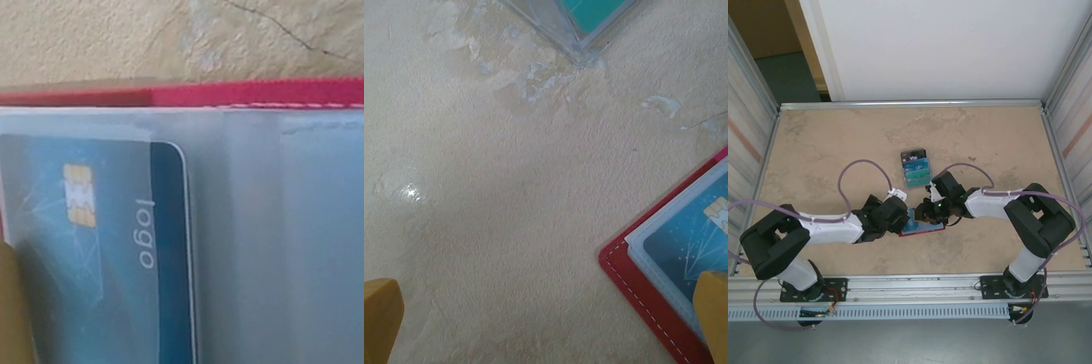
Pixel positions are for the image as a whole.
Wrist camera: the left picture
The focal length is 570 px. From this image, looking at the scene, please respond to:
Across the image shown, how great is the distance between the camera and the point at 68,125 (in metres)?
0.102

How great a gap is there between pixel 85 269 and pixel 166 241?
0.87 inches

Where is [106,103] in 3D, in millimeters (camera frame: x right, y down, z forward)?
(-13, -14, 103)

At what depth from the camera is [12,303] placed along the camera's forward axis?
0.109 m

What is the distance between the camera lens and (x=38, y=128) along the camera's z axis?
10.8 centimetres

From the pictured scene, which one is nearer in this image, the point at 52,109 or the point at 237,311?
the point at 237,311

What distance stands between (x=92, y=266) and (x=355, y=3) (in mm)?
61

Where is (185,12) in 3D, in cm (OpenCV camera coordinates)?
(0.0, -2.5, 8.7)

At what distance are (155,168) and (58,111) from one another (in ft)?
0.090

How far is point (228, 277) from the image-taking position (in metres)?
0.084

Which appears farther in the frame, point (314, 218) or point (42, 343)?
point (42, 343)

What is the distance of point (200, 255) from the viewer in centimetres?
8.6

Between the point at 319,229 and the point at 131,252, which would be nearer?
the point at 319,229

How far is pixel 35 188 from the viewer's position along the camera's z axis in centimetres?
11.1

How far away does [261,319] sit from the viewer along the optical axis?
0.081m

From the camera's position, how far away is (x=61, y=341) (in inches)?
4.44

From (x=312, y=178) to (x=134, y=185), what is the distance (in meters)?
0.031
